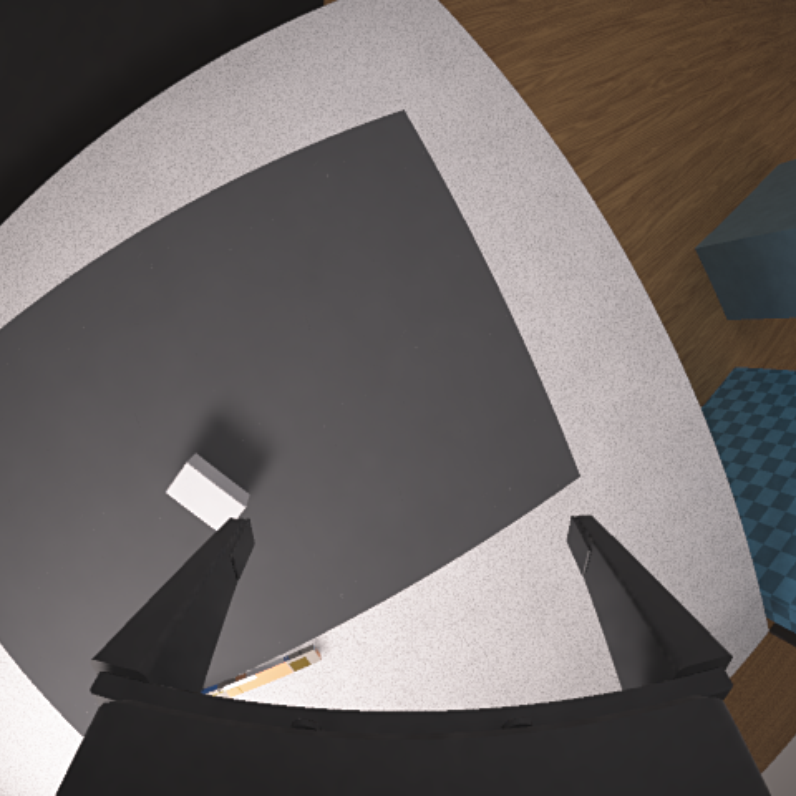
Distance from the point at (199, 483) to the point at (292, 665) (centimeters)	21.8
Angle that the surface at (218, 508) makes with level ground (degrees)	0
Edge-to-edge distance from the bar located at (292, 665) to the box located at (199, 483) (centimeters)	15.7
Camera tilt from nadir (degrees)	14
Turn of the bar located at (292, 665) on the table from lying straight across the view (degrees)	25
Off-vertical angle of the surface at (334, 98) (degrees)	90
